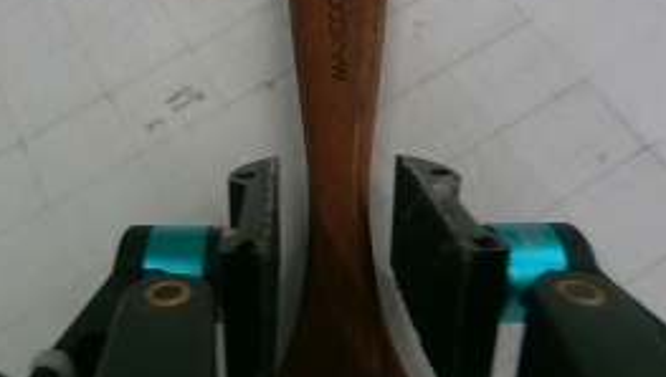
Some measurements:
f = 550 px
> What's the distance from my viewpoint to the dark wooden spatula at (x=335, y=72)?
100 mm.
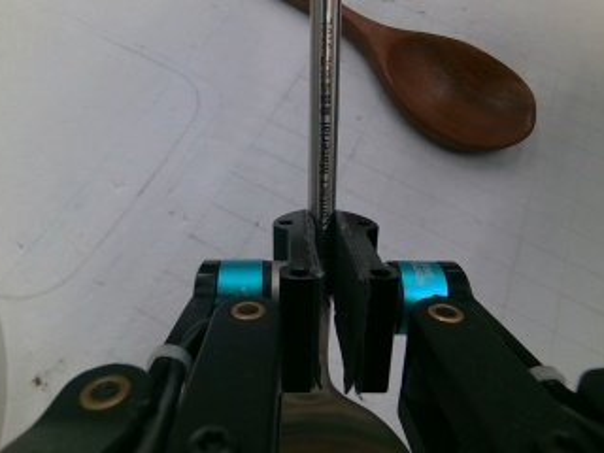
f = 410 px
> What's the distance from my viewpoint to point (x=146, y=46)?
230 mm.
